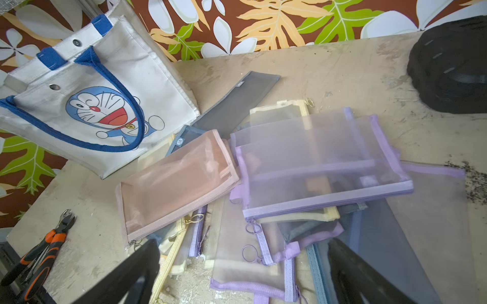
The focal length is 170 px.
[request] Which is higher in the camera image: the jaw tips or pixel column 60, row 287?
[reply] the jaw tips
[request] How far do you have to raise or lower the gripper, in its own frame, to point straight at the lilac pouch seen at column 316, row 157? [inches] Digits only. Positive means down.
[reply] +1.5
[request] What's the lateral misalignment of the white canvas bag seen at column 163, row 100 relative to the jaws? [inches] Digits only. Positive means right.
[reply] -7.4
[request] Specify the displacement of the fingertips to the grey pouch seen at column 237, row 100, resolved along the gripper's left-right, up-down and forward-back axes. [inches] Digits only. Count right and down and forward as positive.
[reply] (-0.7, +0.0, +15.3)
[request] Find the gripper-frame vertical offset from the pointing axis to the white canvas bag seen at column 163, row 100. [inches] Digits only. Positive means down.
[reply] -0.4
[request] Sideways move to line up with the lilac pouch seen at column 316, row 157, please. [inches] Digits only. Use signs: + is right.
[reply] +4.4
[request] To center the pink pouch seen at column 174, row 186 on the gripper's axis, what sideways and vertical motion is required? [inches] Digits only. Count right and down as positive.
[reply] (-5.2, +4.5)
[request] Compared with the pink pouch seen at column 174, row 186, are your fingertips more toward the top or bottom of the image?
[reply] bottom
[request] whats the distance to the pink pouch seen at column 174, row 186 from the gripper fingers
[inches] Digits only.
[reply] 10.5
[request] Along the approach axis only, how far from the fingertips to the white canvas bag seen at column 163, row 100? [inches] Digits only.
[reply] 13.5
